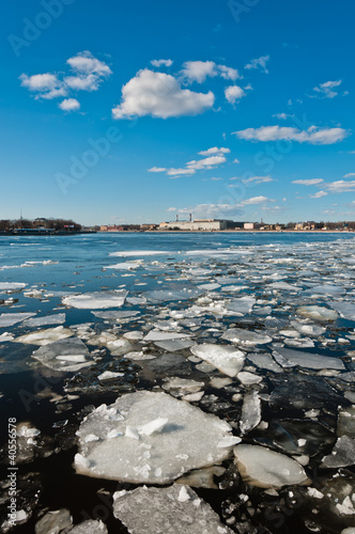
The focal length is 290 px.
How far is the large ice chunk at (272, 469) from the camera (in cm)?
143.7
